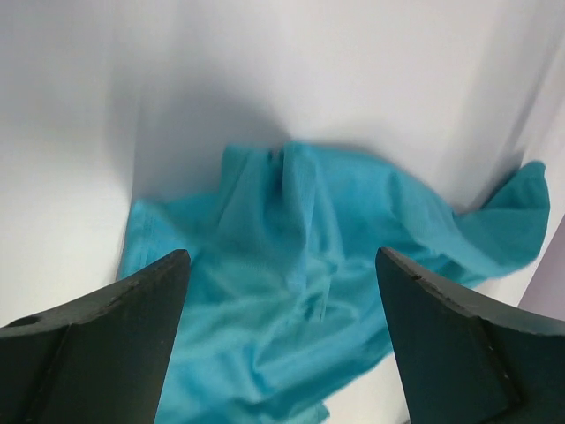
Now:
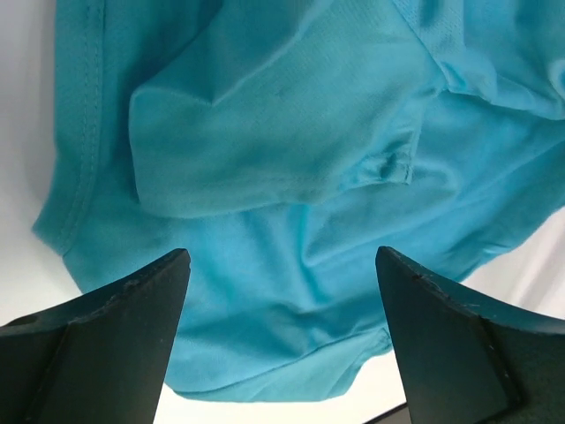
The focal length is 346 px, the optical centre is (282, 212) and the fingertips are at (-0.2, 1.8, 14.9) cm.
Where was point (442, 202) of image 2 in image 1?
[348, 326]
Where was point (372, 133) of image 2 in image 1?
[297, 297]
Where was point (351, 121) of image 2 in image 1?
[283, 295]
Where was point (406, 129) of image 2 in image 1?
[319, 290]
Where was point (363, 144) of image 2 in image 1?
[292, 304]
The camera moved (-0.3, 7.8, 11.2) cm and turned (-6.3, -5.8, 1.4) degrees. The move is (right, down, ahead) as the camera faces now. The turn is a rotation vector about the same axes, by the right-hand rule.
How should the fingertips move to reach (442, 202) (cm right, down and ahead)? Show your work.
Same point in image 1: (348, 326)
Lens distortion: small
Corrected for the turn = (348, 326) rotated by (6.3, 5.8, -1.4) degrees = (385, 285)
Shift in y = 285 - 202 = 83 px
Pixels from centre = 285 - 212 = 73 px
Depth = (focal length × move down - pixels from centre × move ahead) / shift = (346 × 7.8 - 73 × 11.2) / 83 = (2698.8 - 817.6) / 83 = 1881.2 / 83 = 22.7 cm
Right of the camera = (x - centre x) × depth / focal length = (442 - 282) × 22.7 / 346 = 10.5 cm
Down from the camera = (y - centre y) × depth / focal length = (202 - 212) × 22.7 / 346 = -0.7 cm
From the fingertips = (right, down, depth) - fingertips = (10.5, -0.7, 22.7) - (-0.2, 1.8, 14.9) = (10.7, -2.5, 7.8) cm
Is that point where the fingertips would close? no
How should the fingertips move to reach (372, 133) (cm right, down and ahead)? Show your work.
Same point in image 1: (297, 297)
Lens distortion: small
Corrected for the turn = (297, 297) rotated by (6.3, 5.8, -1.4) degrees = (333, 257)
Shift in y = 257 - 133 = 124 px
Pixels from centre = 257 - 212 = 45 px
Depth = (focal length × move down - pixels from centre × move ahead) / shift = (346 × 7.8 - 45 × 11.2) / 124 = (2698.8 - 504) / 124 = 2194.8 / 124 = 17.7 cm
Right of the camera = (x - centre x) × depth / focal length = (372 - 282) × 17.7 / 346 = 4.6 cm
Down from the camera = (y - centre y) × depth / focal length = (133 - 212) × 17.7 / 346 = -4.0 cm
From the fingertips = (right, down, depth) - fingertips = (4.6, -4.0, 17.7) - (-0.2, 1.8, 14.9) = (4.8, -5.8, 2.8) cm
Is that point where the fingertips would close? no
